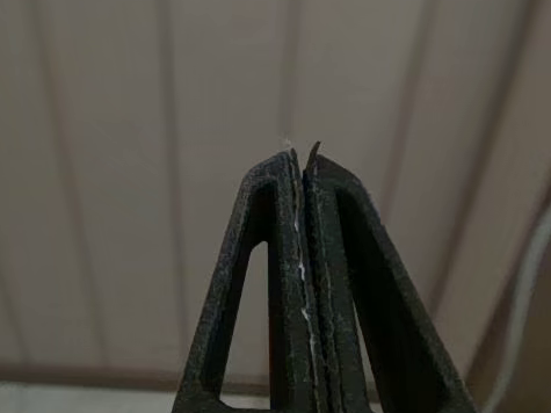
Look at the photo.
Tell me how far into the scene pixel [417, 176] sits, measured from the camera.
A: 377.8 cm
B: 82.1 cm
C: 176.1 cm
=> B: 82.1 cm
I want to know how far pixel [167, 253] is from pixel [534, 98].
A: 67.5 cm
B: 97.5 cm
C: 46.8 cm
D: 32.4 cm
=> C: 46.8 cm
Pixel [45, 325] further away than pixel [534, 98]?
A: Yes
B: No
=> A: Yes
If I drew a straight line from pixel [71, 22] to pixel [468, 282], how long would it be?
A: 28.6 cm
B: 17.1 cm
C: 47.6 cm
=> C: 47.6 cm
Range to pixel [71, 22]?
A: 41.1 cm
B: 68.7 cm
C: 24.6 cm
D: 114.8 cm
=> B: 68.7 cm
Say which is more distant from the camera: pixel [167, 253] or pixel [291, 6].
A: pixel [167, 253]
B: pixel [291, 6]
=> A: pixel [167, 253]
